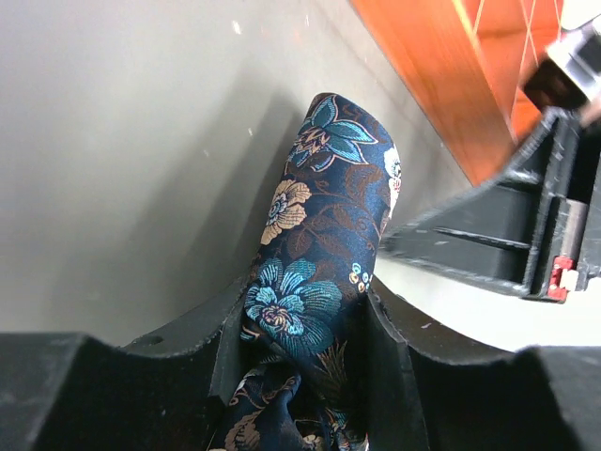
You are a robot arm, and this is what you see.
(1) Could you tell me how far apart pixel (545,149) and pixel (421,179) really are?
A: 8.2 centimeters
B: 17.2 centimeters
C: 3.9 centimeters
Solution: A: 8.2 centimeters
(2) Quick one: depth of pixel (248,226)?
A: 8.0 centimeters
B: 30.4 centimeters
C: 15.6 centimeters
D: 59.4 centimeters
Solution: C: 15.6 centimeters
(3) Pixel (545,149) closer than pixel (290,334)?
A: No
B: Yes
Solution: A: No
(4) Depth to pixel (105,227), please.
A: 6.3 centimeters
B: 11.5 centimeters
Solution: B: 11.5 centimeters
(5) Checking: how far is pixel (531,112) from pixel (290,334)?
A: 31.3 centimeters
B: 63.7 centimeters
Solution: A: 31.3 centimeters
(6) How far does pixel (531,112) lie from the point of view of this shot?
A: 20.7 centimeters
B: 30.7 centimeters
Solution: B: 30.7 centimeters
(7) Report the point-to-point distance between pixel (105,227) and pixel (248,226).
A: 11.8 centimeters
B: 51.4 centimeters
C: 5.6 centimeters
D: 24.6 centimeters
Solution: C: 5.6 centimeters
